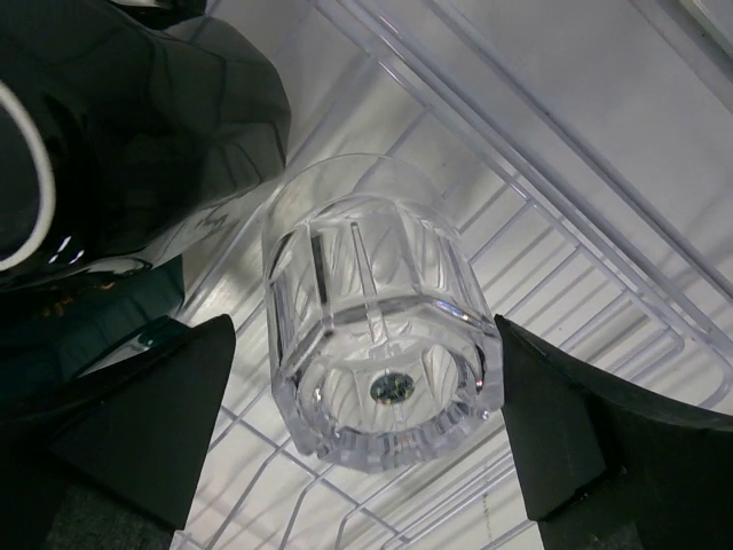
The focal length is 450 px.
From the camera's point of view, is pixel column 389, row 30 or pixel column 564, row 422 farther away?
pixel column 389, row 30

How far is pixel column 55, row 311 from where the picture was taken? [mm] Say it as you would aloud.
one hundred forty-four millimetres

From the viewpoint of this shot, is pixel column 116, row 342 under 90 millimetres away? Reply YES or NO.
NO

Is it pixel column 463, row 421 or pixel column 108, row 350 that's farther from the camera?
pixel column 108, row 350

From this vantage point, how far off is pixel column 427, row 329? [mm] Say it as you would aloud.
one hundred twenty-seven millimetres

